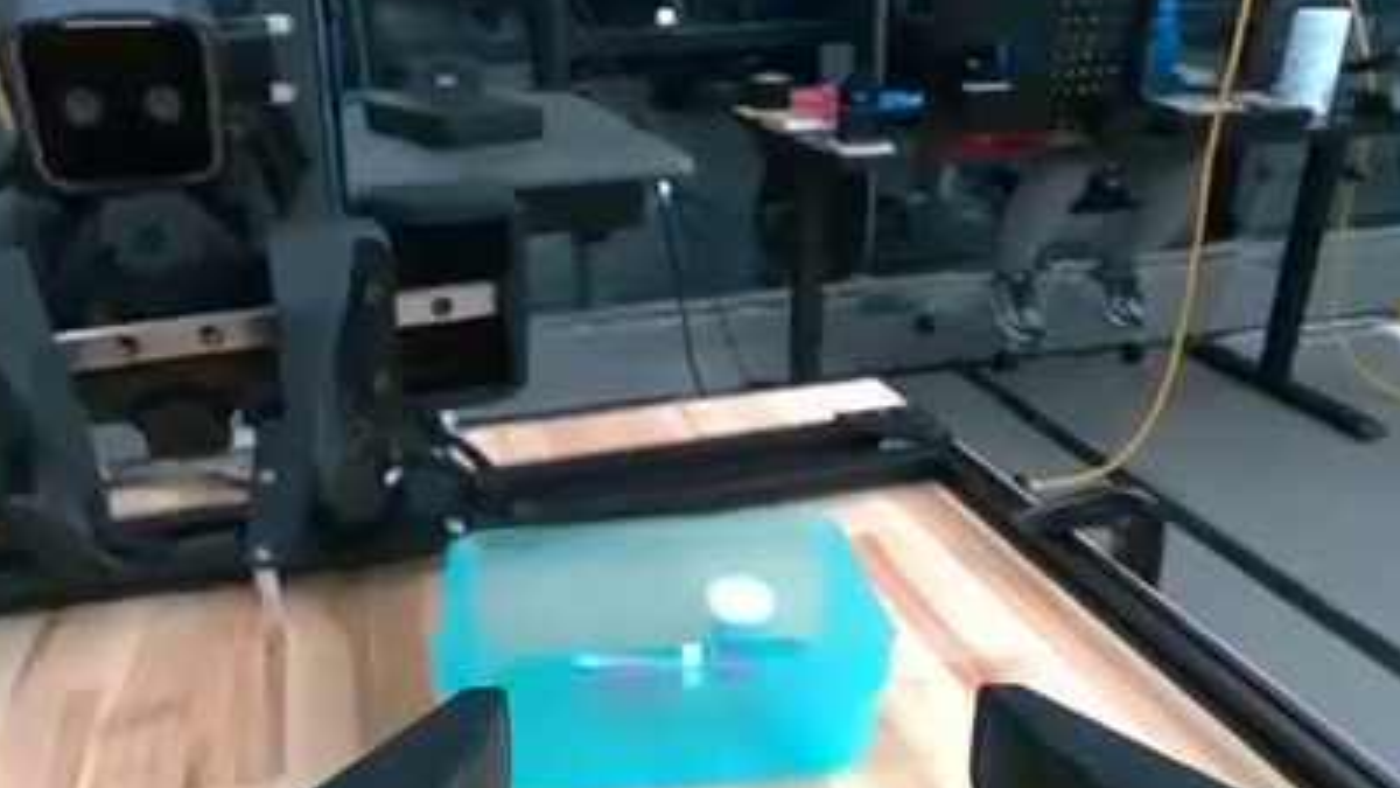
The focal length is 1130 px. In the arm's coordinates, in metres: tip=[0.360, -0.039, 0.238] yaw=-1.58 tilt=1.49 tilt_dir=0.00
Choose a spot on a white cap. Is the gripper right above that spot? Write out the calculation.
White cap: pixel (740, 607)
Spot straight below the gripper: below the picture
Error right in the picture ~ 0.022 m
Error up in the picture ~ 0.328 m
Picture right, in the arm's axes = (cos(yaw), sin(yaw)) = (cos(-1.58), sin(-1.58)) = (-0.009, -1.000)
Picture up, in the arm's axes = (-sin(yaw), cos(yaw)) = (1.000, -0.009)
Move = error right * picture right + error up * picture up = 0.022 * (-0.009, -1.000) + 0.328 * (1.000, -0.009) = (0.328, -0.025) m
Goal = tip + move = (0.360, -0.039) + (0.328, -0.025) = (0.688, -0.064) m
Distance to move = sqrt(0.328**2 + (-0.025)**2) = 0.329 m
Lined up (within 0.02 m)? 0.329 >= 0.02, so no
